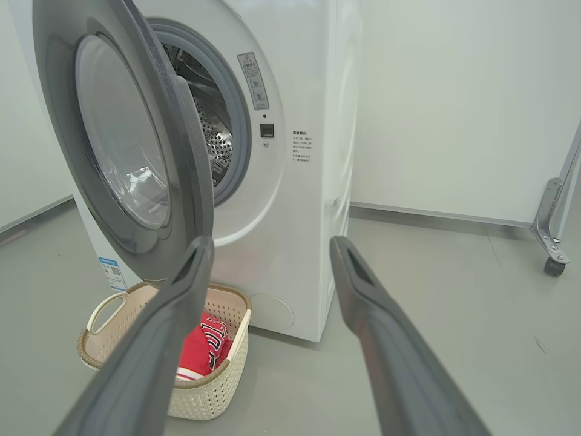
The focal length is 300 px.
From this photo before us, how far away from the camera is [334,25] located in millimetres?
404

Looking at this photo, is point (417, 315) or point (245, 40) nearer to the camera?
point (245, 40)

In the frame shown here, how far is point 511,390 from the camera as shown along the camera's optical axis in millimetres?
552

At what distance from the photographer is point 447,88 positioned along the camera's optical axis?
2.893ft

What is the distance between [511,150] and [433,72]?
0.31 m

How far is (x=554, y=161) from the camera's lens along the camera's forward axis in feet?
2.83

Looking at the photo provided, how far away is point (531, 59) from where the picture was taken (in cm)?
79.6

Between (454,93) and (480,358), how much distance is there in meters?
0.68

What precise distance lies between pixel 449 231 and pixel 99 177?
42.49 inches

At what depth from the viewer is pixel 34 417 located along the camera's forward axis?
0.47m

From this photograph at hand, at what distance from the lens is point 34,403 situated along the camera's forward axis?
1.628 feet

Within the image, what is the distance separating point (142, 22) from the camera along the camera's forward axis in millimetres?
273

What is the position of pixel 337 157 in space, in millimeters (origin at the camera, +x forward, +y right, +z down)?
(541, 80, -105)

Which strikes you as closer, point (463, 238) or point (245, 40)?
point (245, 40)

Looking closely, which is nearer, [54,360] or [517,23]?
[54,360]

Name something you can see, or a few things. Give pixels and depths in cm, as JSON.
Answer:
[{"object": "steel drum", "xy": [215, 134], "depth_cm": 51.7}]

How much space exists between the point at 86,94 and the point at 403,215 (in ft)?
3.55

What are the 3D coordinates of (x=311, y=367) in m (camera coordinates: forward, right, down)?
(0.604, 0.044, 0.312)
